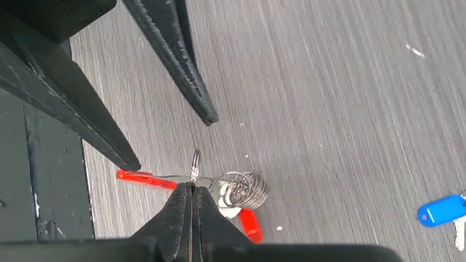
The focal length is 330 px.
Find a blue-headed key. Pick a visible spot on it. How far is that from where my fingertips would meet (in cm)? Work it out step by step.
Where the fingertips would meet: pixel (193, 191), depth ≈ 14.9 cm
Blue-headed key: pixel (448, 209), depth ≈ 31.8 cm
Forward = object depth - fingertip depth = 31.8 - 14.9 = 16.9 cm
Right of the fingertips ≈ 24.6 cm
Down from the fingertips ≈ 3.8 cm
Straight-line distance = √(forward² + right² + down²) = √(16.9² + 24.6² + 3.8²) = 30.1 cm
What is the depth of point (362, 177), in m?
0.332
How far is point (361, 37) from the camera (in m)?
0.353
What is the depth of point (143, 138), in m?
0.353
